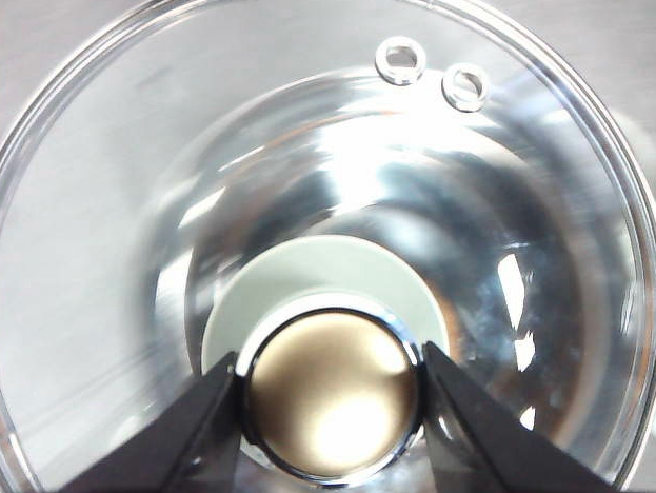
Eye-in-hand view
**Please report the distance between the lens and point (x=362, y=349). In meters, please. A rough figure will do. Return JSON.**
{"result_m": 0.10}

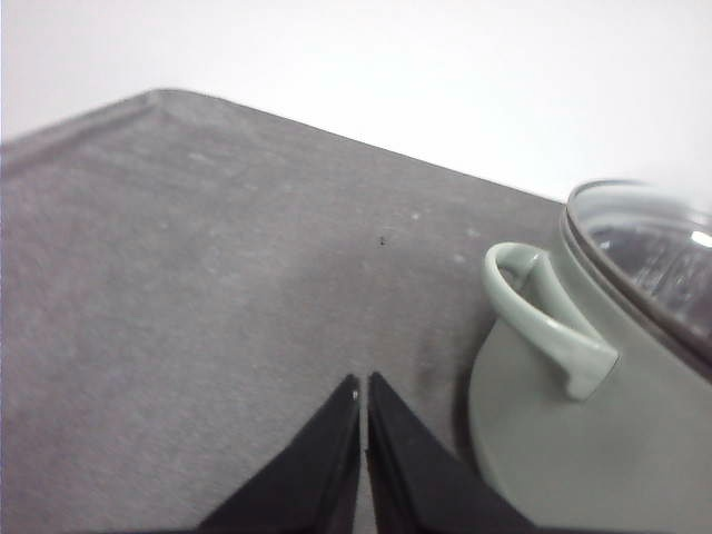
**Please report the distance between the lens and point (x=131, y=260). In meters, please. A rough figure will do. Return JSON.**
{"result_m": 0.36}

